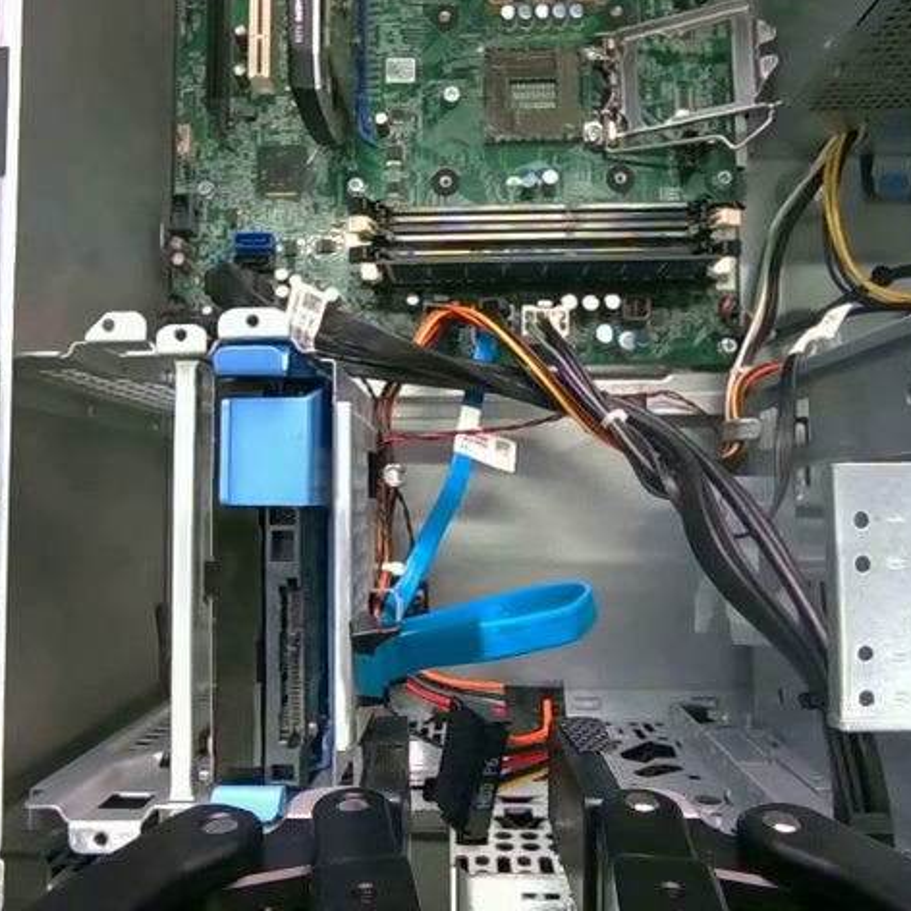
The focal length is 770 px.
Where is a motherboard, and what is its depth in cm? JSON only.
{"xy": [392, 147], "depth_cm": 33.2}
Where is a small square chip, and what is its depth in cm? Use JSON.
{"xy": [280, 163], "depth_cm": 33.4}
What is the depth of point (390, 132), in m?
0.334
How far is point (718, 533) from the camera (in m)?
0.222
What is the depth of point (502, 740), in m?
0.155
